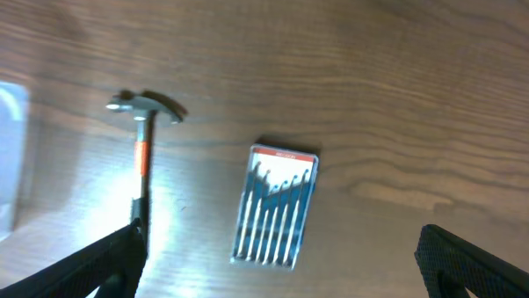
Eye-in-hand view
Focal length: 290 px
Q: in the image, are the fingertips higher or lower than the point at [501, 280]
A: higher
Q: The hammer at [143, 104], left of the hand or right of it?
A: left
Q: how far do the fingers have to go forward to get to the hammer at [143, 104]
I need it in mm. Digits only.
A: 191
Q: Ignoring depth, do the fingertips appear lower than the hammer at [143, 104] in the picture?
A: yes
